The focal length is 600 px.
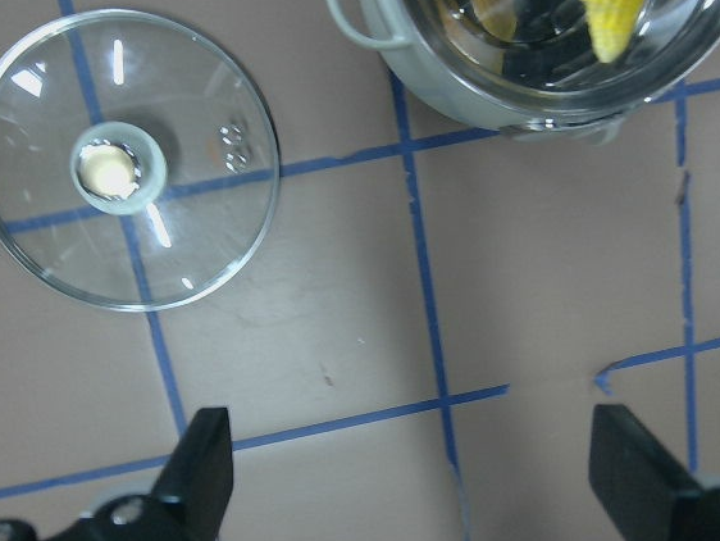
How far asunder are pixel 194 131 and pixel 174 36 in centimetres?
7.3

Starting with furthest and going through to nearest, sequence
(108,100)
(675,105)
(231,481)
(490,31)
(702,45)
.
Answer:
(675,105), (108,100), (490,31), (702,45), (231,481)

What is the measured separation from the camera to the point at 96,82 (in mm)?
476

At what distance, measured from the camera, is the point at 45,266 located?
0.51m

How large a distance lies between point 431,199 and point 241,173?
162 mm

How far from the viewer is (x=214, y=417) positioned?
0.441 feet

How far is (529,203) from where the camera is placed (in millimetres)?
526

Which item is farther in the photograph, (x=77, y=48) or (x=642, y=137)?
(x=642, y=137)

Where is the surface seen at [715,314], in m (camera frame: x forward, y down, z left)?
(0.565, 0.042, -0.338)

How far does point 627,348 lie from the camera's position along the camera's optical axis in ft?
1.86

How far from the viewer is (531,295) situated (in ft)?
1.79

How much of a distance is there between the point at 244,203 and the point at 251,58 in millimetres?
116

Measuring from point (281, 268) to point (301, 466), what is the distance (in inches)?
7.59

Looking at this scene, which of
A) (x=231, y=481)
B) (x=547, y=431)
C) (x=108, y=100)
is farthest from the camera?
(x=547, y=431)

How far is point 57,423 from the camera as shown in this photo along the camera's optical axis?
1.763 feet

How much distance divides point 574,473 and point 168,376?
404 millimetres

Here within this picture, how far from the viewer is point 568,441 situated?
58.4 centimetres

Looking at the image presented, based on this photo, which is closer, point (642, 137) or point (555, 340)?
point (642, 137)

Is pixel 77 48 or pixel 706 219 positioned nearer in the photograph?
pixel 77 48

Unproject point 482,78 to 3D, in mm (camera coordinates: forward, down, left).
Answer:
(370, -118, -75)

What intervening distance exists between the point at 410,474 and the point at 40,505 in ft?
1.14

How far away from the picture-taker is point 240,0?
1.547ft

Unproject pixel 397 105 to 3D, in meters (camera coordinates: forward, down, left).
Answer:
(0.499, -0.137, -0.031)
